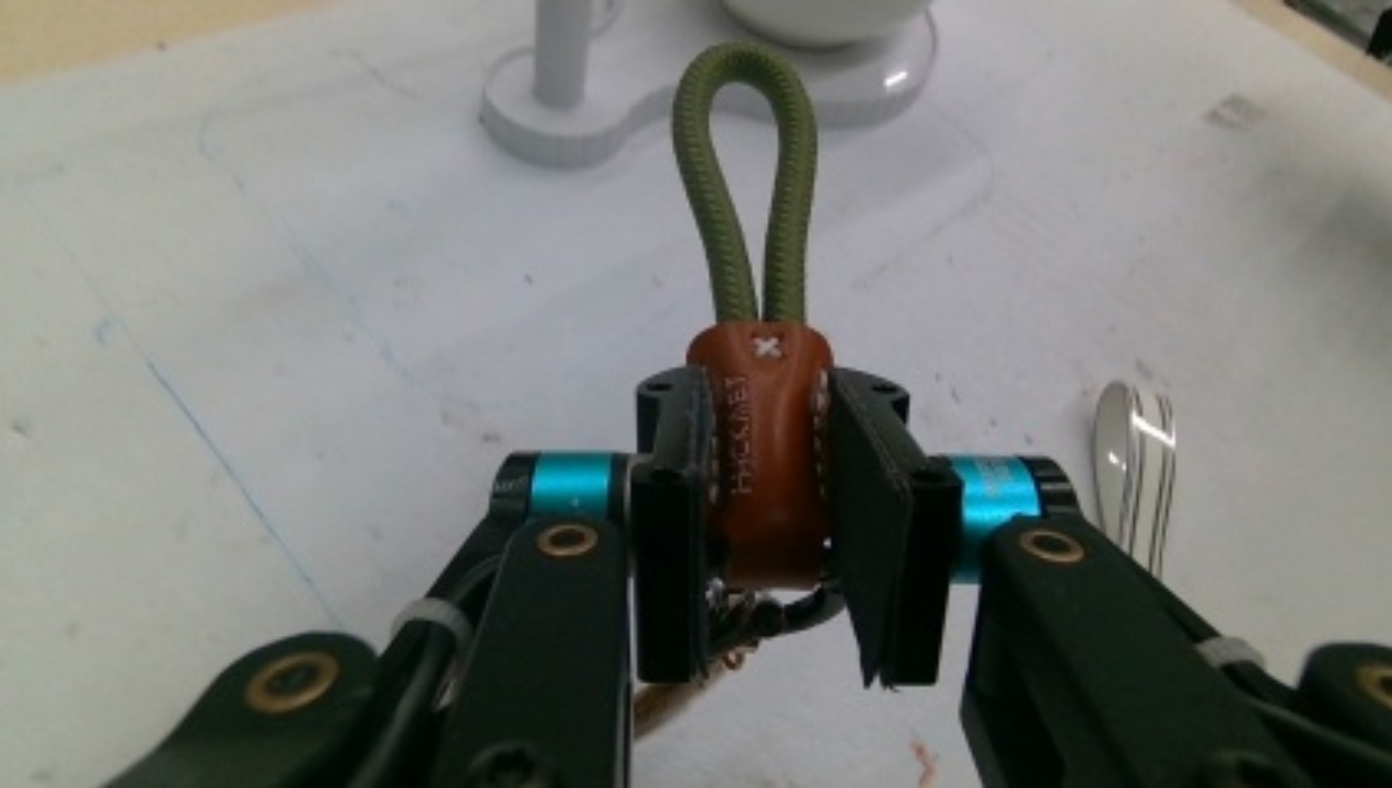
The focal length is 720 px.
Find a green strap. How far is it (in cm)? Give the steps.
Location: (727, 64)
Opposite edges: (684, 182), (812, 182)
Apparent size = 812 - 684 = 128 px
Real size: about 2.1 cm
Depth = focal length * real size / apparent size = 720 * 2.1 / 128 = 11.8 cm
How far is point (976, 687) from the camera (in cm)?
7.3
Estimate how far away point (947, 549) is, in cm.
7.2
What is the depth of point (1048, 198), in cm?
33.3
